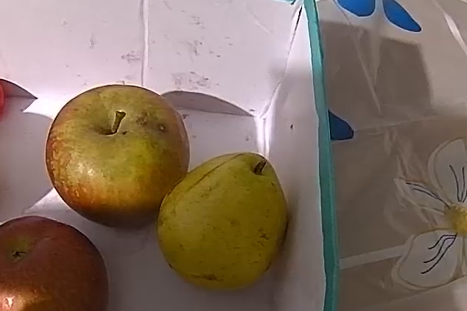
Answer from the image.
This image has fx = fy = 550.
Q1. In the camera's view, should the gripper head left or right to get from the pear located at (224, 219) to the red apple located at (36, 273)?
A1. left

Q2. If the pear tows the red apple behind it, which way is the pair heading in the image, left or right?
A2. right

